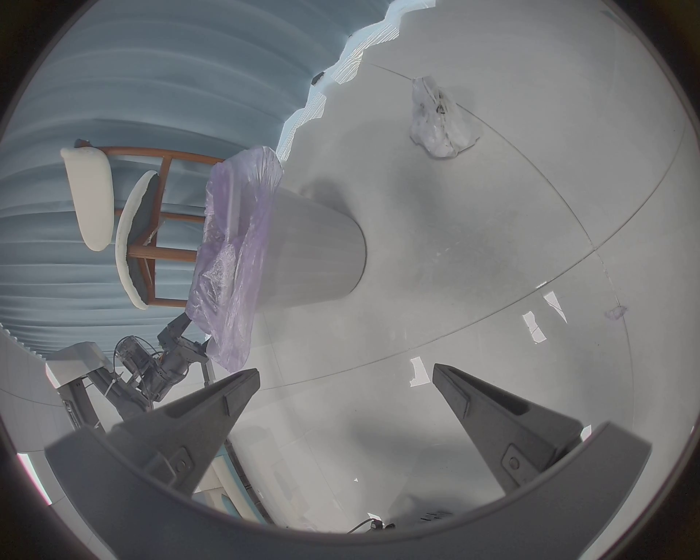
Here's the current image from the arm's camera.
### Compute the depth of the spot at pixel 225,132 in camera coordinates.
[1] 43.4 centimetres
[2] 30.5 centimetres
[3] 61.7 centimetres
1

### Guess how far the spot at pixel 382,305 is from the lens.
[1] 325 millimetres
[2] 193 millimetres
1

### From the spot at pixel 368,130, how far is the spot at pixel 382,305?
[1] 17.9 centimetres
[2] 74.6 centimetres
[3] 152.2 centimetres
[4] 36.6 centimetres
4

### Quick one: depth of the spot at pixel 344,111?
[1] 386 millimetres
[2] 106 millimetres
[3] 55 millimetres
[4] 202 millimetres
1

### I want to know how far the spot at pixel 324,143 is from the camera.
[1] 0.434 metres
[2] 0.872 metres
1

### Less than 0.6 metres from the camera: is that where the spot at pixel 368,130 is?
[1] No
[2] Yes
2

